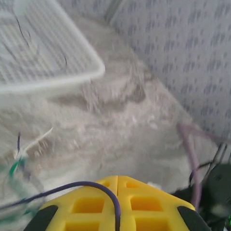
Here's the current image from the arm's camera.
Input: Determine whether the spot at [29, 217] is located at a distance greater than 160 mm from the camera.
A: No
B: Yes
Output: B: Yes
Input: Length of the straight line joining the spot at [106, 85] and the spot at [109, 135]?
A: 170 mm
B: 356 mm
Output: A: 170 mm
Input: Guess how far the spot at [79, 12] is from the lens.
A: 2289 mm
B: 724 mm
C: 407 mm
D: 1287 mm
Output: B: 724 mm
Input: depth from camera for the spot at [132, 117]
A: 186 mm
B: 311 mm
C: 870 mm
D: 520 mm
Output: D: 520 mm
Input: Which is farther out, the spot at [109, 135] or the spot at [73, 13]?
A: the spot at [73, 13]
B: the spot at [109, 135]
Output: A: the spot at [73, 13]
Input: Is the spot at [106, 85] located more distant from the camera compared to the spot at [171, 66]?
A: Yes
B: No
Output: B: No
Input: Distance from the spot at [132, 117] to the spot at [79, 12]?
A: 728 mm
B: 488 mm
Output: B: 488 mm
